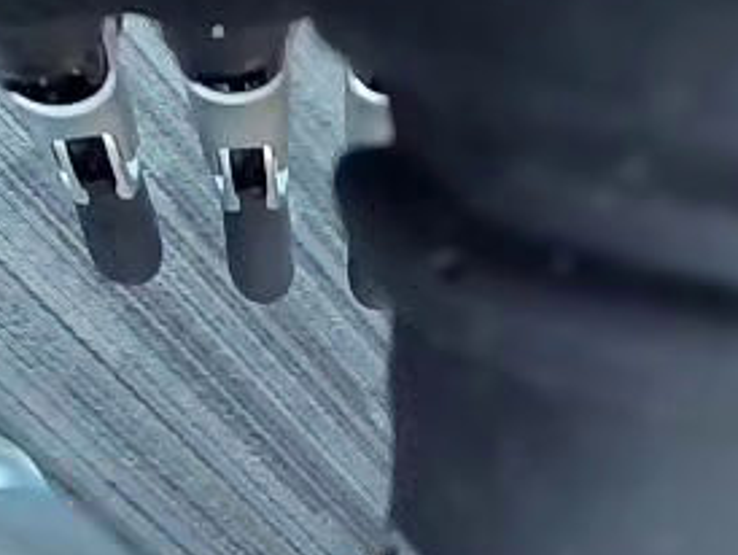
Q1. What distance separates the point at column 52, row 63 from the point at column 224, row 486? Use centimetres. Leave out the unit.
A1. 54.0

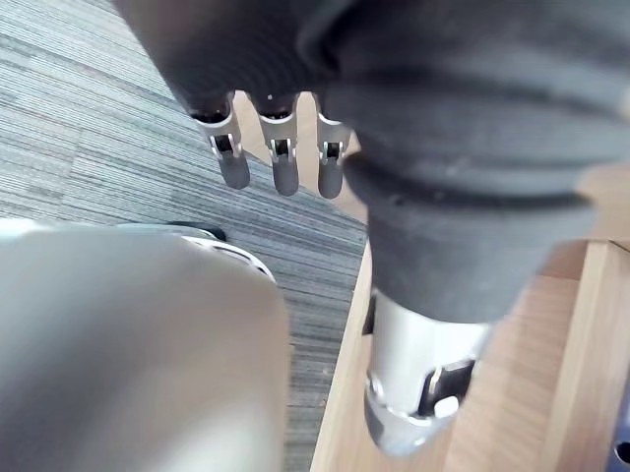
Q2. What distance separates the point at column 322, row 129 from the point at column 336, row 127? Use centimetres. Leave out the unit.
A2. 0.9

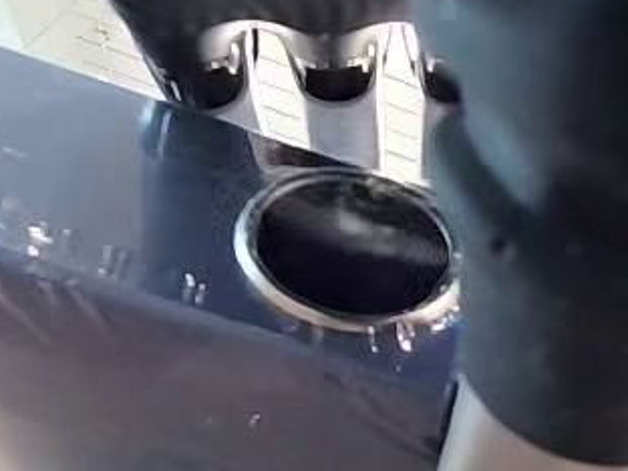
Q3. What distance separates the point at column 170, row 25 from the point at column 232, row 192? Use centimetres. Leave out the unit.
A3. 2.3

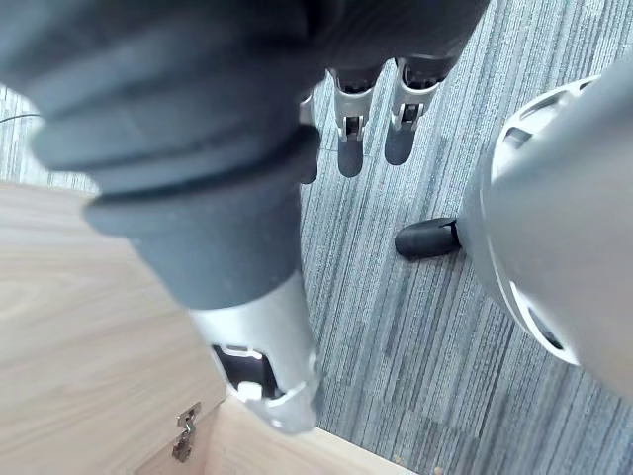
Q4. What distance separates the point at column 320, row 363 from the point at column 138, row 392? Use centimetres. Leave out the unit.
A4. 34.3

